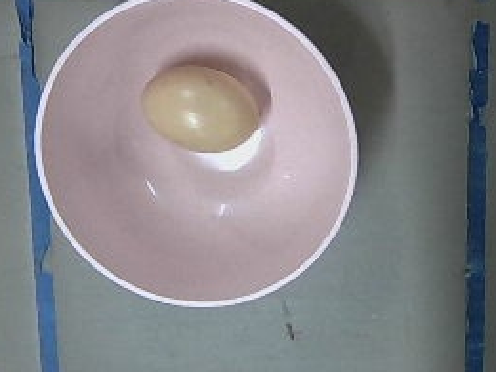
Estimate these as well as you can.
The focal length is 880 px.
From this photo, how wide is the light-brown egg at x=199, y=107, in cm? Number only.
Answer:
5.8
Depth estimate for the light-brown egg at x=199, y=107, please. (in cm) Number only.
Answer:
44.1
